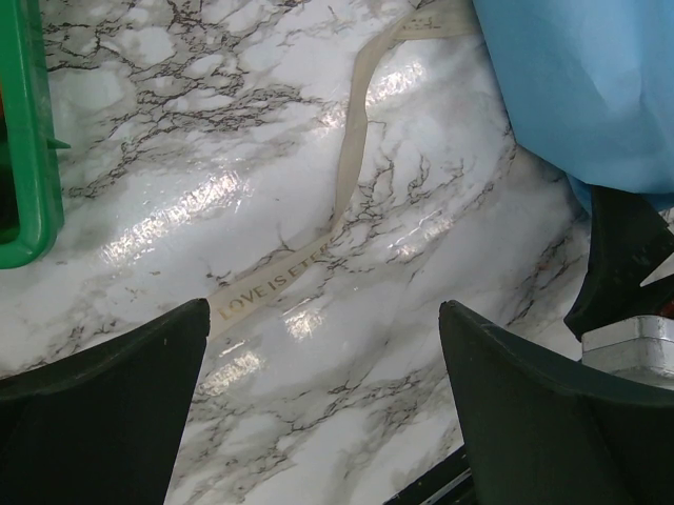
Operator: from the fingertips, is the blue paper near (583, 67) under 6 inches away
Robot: Nope
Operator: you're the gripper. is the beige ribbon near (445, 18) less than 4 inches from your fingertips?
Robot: Nope
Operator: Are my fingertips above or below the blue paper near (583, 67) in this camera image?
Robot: Below
